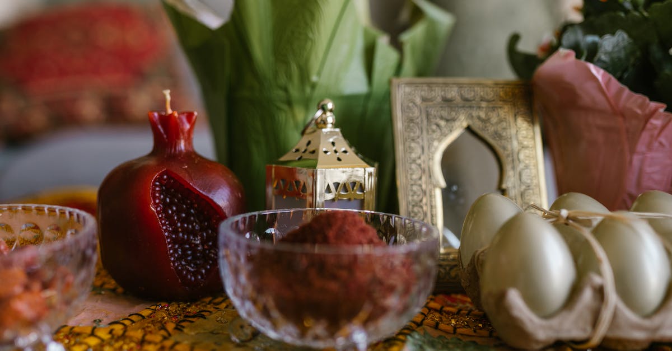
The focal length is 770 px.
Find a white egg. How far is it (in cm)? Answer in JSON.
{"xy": [530, 264], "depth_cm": 35.7}
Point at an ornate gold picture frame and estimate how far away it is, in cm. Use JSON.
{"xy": [443, 126], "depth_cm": 52.4}
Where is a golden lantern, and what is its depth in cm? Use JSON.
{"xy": [321, 170], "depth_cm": 45.1}
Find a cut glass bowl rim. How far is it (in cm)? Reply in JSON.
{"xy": [327, 248], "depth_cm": 35.5}
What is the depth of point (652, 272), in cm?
36.3
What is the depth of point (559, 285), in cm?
36.0
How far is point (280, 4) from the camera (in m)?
0.535
